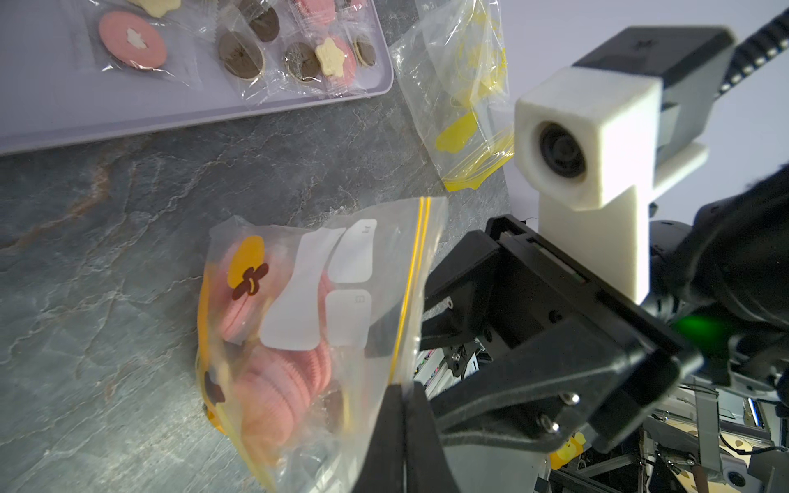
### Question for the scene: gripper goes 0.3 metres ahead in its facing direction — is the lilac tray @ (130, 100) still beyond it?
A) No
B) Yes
A

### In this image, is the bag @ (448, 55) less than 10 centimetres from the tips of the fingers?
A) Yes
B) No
B

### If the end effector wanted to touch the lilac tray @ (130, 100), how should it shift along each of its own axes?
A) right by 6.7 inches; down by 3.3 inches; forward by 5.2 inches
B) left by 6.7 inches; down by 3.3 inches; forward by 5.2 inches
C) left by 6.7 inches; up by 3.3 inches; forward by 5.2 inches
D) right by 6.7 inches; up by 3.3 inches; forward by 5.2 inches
C

